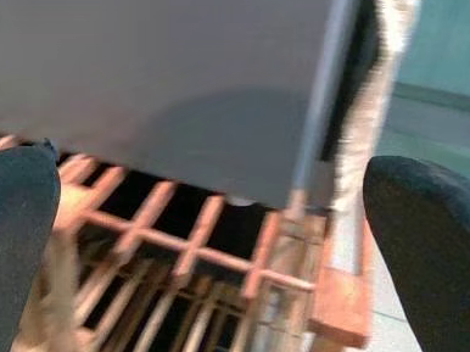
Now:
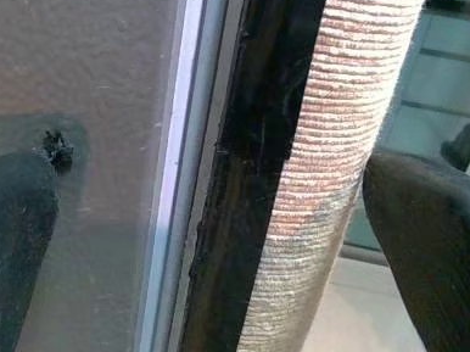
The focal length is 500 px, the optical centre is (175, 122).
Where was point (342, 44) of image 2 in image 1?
out of view
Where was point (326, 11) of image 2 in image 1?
out of view
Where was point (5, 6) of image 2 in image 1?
out of view
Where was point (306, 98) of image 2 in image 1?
out of view
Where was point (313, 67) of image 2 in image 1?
out of view
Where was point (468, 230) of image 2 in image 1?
on the gripper
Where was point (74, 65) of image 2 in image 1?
out of view
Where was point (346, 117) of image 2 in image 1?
out of view
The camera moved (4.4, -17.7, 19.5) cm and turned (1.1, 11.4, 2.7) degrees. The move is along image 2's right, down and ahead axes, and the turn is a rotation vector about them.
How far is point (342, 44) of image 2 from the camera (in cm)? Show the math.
Same point in image 1: out of view, so can't triangulate
Estimated depth ~ 8.3 cm
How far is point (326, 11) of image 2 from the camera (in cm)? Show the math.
Same point in image 1: out of view, so can't triangulate
Estimated depth ~ 8.0 cm
